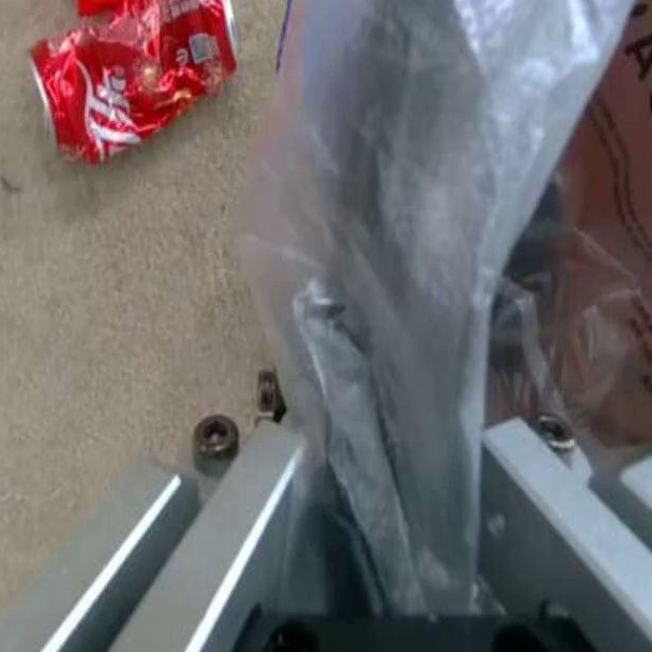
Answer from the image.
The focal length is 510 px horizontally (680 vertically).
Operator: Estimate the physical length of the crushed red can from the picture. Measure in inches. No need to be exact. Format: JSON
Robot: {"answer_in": 5}
